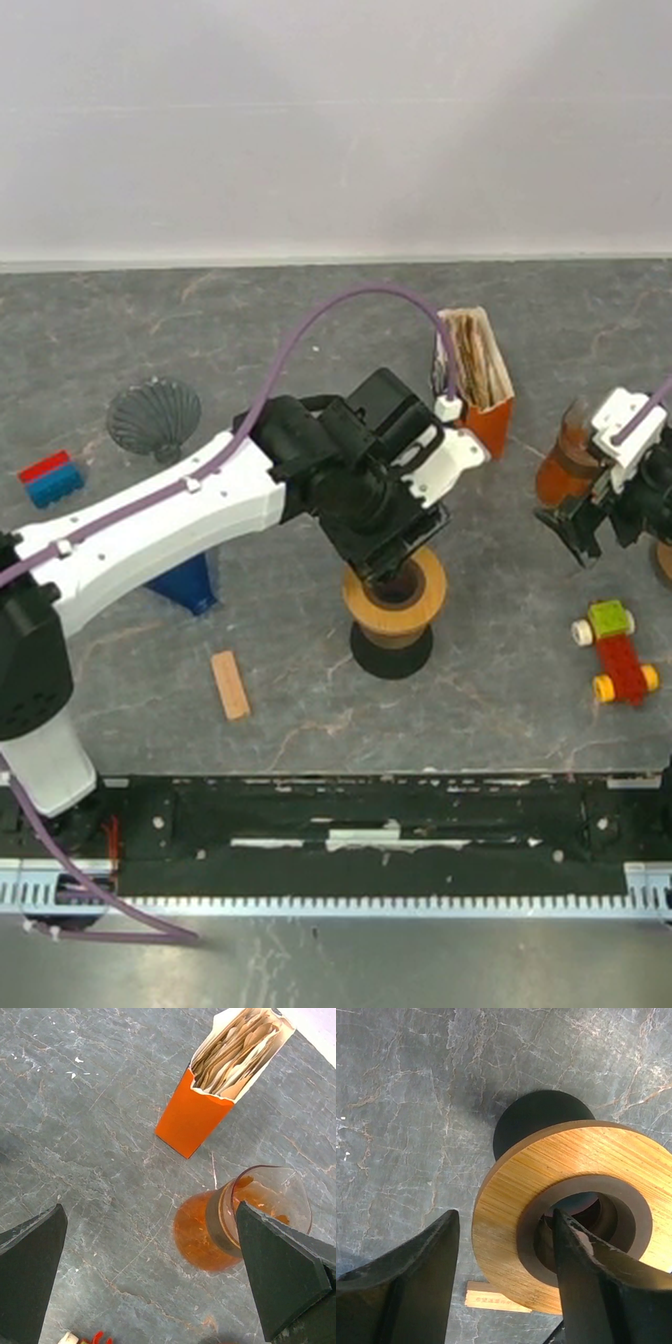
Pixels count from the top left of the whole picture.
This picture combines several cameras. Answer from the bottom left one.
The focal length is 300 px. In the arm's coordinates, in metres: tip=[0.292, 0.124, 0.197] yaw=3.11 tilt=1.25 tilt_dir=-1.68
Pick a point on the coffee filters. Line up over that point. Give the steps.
Coffee filters: pixel (232, 1046)
Going straight down, the gripper lands at: (109, 1253)
Error right in the image ≈ 0.093 m
Error up in the image ≈ 0.181 m
Image right, in the arm's axes = (cos(yaw), sin(yaw)) = (cos(3.11), sin(3.11)) = (-1.000, 0.032)
Image up, in the arm's axes = (-sin(yaw), cos(yaw)) = (-0.032, -1.000)
Move = error right · image right + error up · image up = 0.093 · (-1.000, 0.032) + 0.181 · (-0.032, -1.000) = (-0.099, -0.178) m
New position = tip + move = (0.292, 0.124) + (-0.099, -0.178) = (0.193, -0.054) m
Length of the move = √((-0.099)² + (-0.178)²) = 0.204 m
Lined up before the move (within 0.02 m)? 0.204 ≥ 0.02, so no
